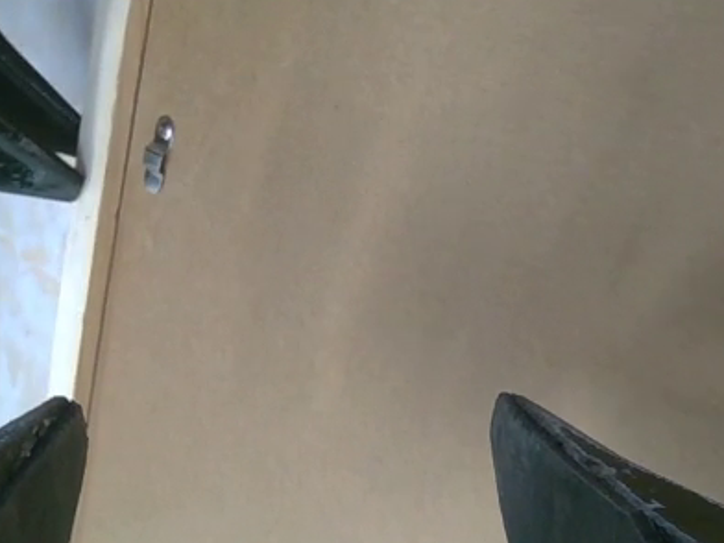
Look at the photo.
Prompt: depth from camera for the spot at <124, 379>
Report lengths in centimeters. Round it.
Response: 27

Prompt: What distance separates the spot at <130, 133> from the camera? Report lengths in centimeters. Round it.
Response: 24

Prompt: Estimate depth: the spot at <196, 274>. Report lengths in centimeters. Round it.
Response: 24

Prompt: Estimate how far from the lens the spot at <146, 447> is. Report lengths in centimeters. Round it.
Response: 26

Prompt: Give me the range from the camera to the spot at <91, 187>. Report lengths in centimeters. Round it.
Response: 25

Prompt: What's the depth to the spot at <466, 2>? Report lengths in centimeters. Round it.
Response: 18

